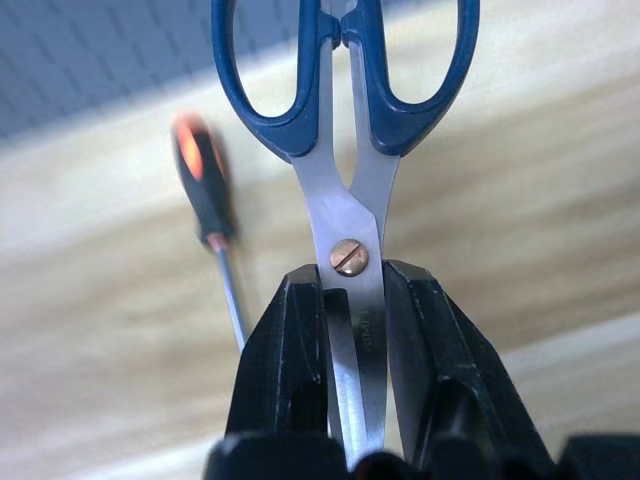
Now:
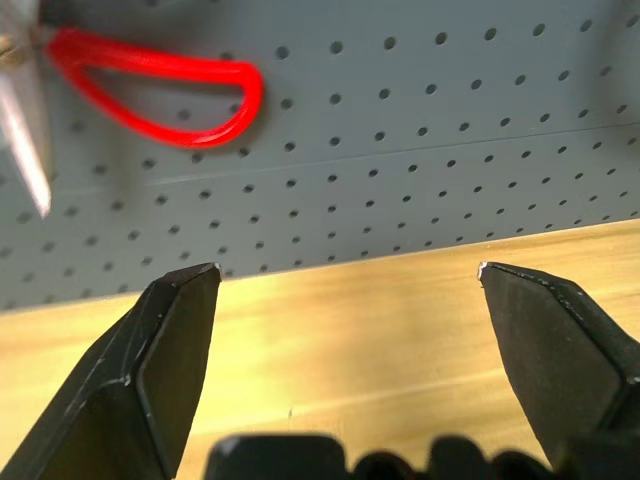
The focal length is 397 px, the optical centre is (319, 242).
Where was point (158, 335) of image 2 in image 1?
on the gripper
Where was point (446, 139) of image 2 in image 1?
out of view
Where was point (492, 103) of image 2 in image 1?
out of view
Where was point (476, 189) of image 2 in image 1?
out of view
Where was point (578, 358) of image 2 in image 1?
on the gripper
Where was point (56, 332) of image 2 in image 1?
[106, 141]
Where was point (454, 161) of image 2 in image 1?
out of view
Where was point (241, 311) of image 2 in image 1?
[265, 89]
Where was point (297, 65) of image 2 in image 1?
out of view
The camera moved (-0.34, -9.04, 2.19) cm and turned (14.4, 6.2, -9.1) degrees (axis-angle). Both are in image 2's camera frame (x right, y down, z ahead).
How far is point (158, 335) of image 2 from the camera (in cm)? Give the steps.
In image 1: it moves with the camera, so can't triangulate
Estimated depth ~ 6.8 cm
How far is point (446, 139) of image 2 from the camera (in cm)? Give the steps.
In image 1: out of view, so can't triangulate
Estimated depth ~ 22.5 cm
